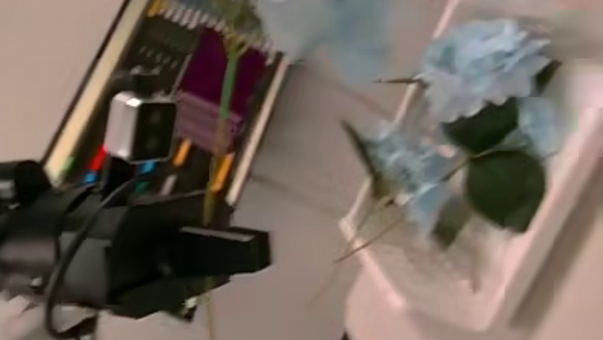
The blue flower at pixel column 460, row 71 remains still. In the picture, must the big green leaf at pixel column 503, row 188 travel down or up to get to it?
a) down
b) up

b) up

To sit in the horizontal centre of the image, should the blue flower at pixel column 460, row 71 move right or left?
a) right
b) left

b) left

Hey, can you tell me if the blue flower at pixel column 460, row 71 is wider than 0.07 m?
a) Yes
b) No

a) Yes

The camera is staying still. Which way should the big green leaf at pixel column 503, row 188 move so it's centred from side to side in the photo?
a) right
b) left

b) left

